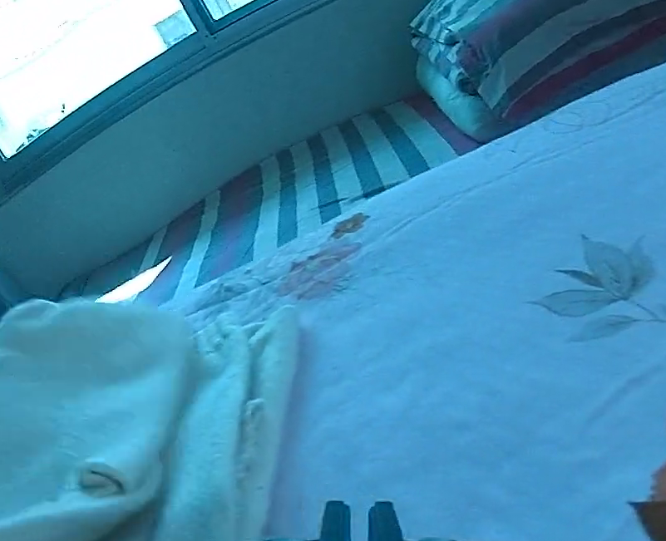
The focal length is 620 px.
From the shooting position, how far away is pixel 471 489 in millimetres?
191

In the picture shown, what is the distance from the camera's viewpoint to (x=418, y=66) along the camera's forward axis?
167.6cm

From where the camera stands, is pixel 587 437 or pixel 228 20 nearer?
pixel 587 437

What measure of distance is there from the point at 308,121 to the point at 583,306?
5.682 feet

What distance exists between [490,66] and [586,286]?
103.6 centimetres

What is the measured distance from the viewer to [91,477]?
0.20 m

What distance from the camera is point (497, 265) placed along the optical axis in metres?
0.30

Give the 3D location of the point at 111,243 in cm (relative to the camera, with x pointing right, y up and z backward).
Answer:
(-73.6, 10.8, -198.3)

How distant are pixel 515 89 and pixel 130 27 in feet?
4.27

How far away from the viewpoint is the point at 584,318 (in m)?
0.23

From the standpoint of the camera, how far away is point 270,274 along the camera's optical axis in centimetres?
42.1

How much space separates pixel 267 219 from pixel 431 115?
512 mm

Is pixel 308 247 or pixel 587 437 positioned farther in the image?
pixel 308 247

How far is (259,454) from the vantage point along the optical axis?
0.823ft

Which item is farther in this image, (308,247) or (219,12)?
(219,12)

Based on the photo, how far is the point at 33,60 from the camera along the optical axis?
184.8 cm

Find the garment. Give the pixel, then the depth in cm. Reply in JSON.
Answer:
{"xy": [81, 430], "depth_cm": 24.3}

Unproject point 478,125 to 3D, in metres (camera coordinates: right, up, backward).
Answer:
(0.302, 0.315, -1.272)
